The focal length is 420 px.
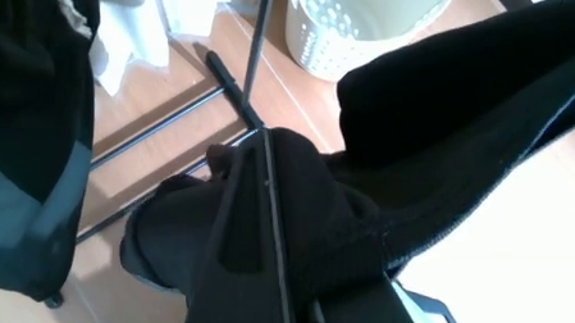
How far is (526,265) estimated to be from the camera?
4.400ft

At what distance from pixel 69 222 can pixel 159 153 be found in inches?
28.52

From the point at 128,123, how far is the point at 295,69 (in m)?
0.543

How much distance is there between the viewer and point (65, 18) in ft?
1.279

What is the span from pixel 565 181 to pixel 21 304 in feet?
5.523

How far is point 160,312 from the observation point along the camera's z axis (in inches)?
44.06

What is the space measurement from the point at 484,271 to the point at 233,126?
0.874 meters

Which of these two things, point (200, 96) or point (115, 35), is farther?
point (200, 96)

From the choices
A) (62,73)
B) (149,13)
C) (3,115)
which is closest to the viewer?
(3,115)

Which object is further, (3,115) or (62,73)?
(62,73)

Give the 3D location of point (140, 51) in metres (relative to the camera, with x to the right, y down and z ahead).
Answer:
(-0.417, -0.310, 1.140)

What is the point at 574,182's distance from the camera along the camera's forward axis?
4.696 ft

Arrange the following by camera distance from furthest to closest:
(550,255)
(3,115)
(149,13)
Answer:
(550,255)
(149,13)
(3,115)

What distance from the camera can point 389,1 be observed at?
1.323 m

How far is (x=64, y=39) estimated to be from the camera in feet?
1.312

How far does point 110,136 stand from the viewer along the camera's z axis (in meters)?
1.186

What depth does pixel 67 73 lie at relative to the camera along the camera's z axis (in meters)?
0.420

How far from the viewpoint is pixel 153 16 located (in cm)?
100.7

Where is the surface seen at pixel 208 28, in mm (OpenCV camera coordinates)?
(-243, -402, 1248)

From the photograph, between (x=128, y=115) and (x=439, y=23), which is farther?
(x=439, y=23)

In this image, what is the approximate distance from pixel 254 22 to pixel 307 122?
37.2 cm

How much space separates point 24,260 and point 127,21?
0.743m

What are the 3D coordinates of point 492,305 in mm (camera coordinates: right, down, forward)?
(602, 428, 1294)
